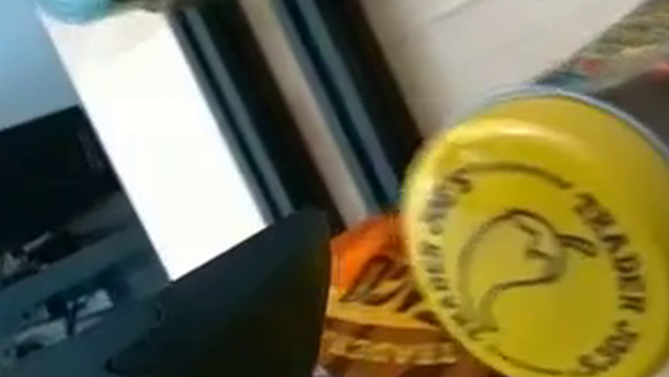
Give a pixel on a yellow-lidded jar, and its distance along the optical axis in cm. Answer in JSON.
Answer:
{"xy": [567, 229], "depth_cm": 9.5}

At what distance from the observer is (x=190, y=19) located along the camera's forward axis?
27.8 centimetres

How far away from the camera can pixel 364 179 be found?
0.252 m

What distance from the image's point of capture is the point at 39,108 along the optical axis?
2259mm

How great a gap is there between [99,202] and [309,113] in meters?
1.914

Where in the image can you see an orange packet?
(380, 350)

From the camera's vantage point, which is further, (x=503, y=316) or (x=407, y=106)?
(x=407, y=106)

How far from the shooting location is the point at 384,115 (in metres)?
0.245

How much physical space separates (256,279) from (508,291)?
0.039 meters

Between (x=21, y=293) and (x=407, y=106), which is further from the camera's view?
(x=21, y=293)

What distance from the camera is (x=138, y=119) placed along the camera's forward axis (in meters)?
0.360

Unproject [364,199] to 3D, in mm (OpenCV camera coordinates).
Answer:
(11, 4, 255)

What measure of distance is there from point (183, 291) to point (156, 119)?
11.02 inches

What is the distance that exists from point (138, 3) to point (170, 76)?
170mm

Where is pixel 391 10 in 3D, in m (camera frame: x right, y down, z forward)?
(0.019, -0.058, 0.239)

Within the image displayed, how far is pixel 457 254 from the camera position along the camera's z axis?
0.107 m

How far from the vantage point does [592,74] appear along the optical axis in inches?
4.25

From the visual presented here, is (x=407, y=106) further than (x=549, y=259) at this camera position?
Yes

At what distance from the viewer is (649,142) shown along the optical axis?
0.306 feet
